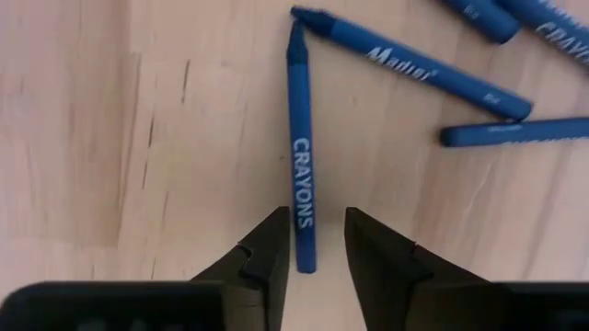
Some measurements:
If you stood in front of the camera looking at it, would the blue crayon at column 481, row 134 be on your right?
no
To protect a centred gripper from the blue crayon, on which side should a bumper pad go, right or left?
right
